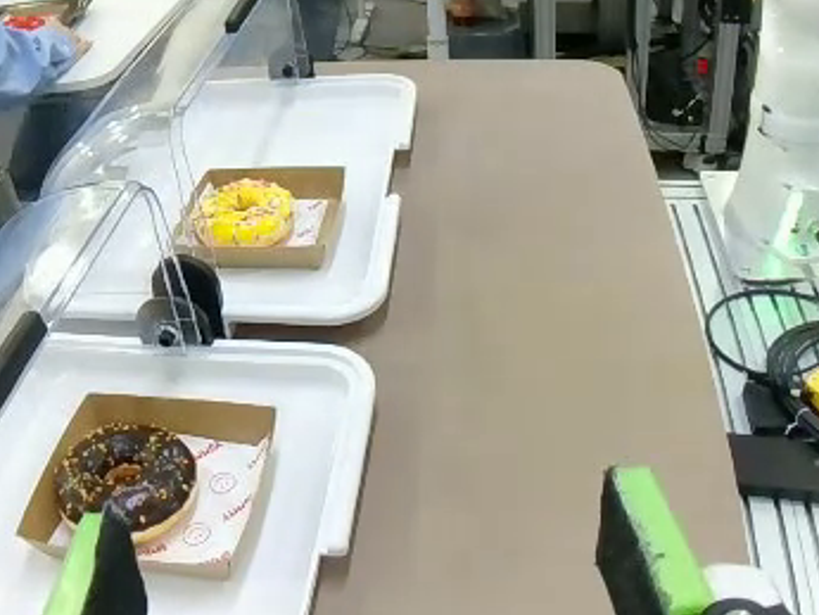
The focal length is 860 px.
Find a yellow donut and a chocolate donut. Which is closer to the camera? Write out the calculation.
Yellow donut: pixel (250, 214), depth ~ 76.7 cm
Chocolate donut: pixel (134, 468), depth ~ 54.2 cm
Depths: 54.2 < 76.7
Closer to the camera: chocolate donut
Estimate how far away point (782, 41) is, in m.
0.784
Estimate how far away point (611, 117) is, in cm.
92.1
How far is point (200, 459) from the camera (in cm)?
56.8
